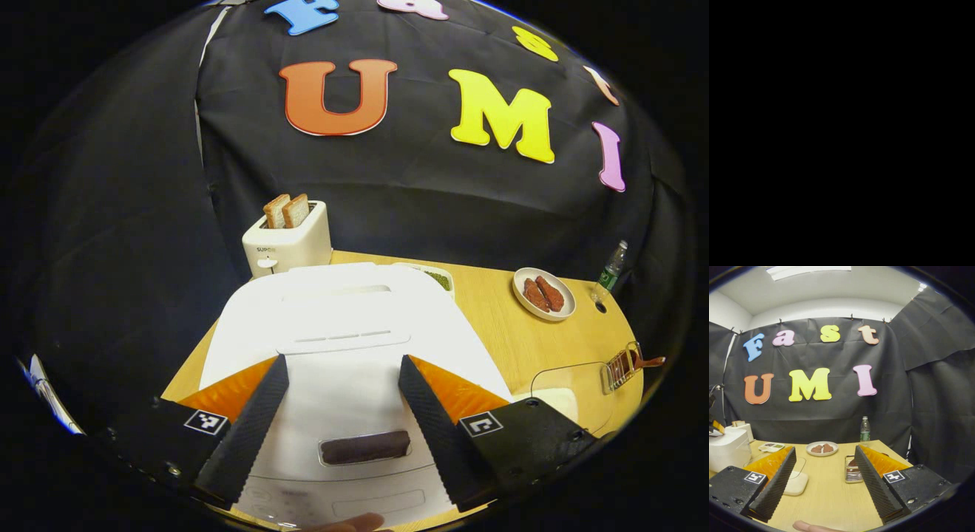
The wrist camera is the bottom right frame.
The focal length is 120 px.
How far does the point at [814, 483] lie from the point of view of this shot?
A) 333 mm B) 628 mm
A

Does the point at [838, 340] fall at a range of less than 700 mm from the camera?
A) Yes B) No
B

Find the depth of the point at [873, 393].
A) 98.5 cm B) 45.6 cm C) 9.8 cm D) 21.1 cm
A

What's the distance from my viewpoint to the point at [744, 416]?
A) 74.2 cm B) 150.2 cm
A

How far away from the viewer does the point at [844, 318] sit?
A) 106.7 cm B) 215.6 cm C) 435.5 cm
A

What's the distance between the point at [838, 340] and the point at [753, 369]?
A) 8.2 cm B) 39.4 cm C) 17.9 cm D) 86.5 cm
D

